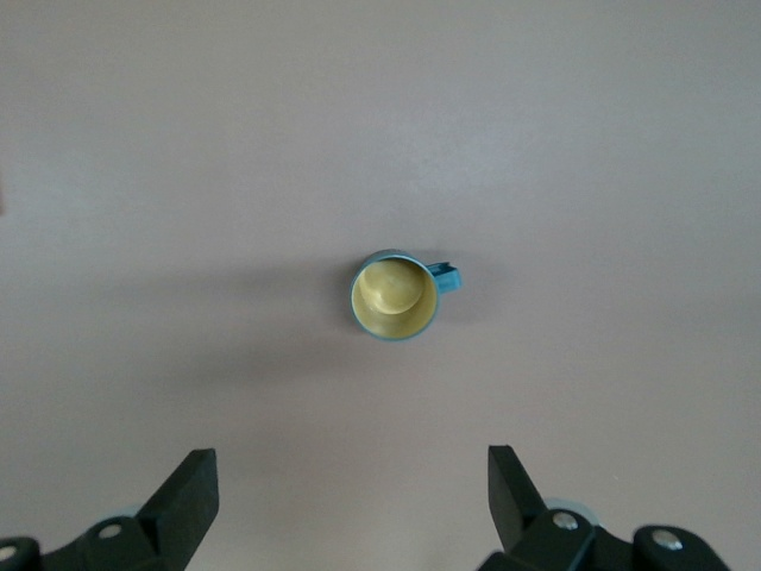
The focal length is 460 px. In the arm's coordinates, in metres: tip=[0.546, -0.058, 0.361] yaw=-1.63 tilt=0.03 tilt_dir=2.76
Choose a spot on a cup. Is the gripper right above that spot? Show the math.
Cup: at (397, 290)
Where the gripper would land: (373, 294)
Offset right in the picture ~ 0.027 m
Offset up in the picture ~ 0.004 m
Picture right, in the arm's axes = (cos(yaw), sin(yaw)) = (cos(-1.63), sin(-1.63)) = (-0.059, -0.998)
Picture up, in the arm's axes = (-sin(yaw), cos(yaw)) = (0.998, -0.059)
Move = offset right * picture right + offset up * picture up = 0.027 * (-0.059, -0.998) + 0.004 * (0.998, -0.059) = (0.002, -0.027) m
Goal = tip + move = (0.546, -0.058) + (0.002, -0.027) = (0.548, -0.085) m
Distance to move = sqrt(0.002**2 + (-0.027)**2) = 0.027 m
Lined up (within 0.02 m)? 0.027 >= 0.02, so no
